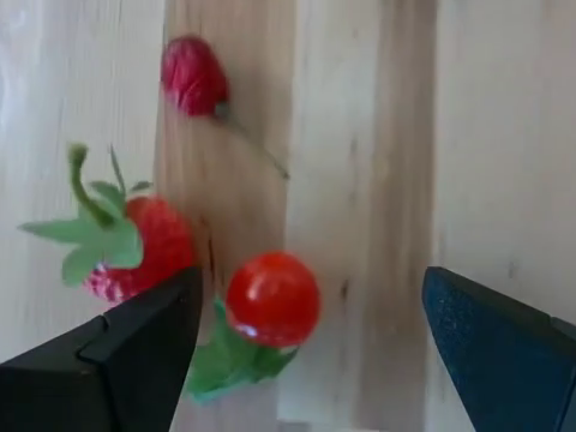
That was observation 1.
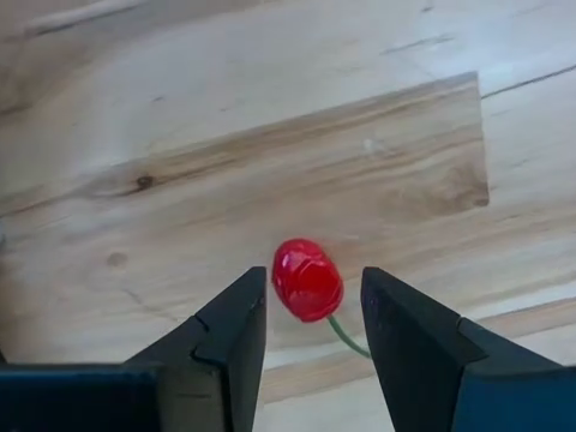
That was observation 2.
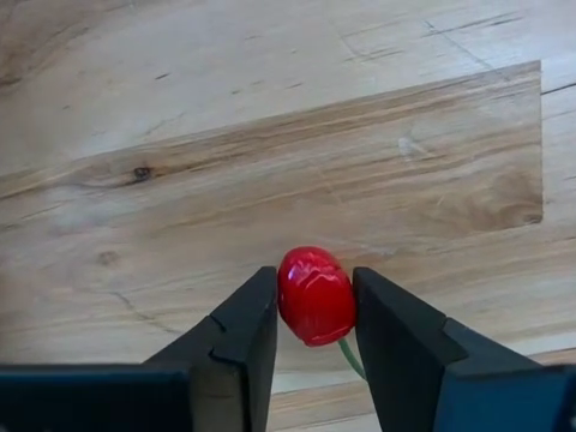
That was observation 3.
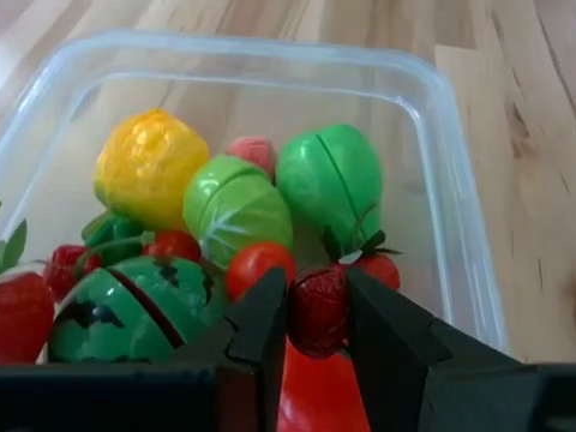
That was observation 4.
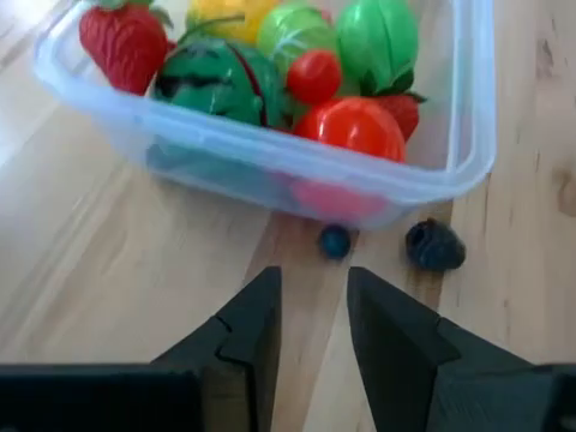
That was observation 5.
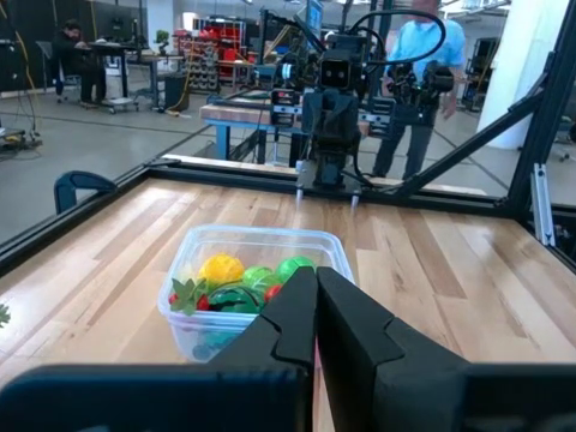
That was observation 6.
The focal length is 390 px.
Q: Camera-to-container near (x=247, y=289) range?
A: 34.8 centimeters
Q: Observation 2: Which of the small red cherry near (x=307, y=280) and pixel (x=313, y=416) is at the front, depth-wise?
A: the small red cherry near (x=307, y=280)
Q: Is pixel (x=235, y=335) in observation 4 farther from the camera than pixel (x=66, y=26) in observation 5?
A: no
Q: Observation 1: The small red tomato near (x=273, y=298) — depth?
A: 10.0 centimeters
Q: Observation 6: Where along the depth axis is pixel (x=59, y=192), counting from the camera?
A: 63.7 centimeters
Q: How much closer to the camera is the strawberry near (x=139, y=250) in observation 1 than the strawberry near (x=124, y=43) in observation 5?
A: 3.8 centimeters
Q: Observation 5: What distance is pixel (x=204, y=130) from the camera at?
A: 13.3 centimeters
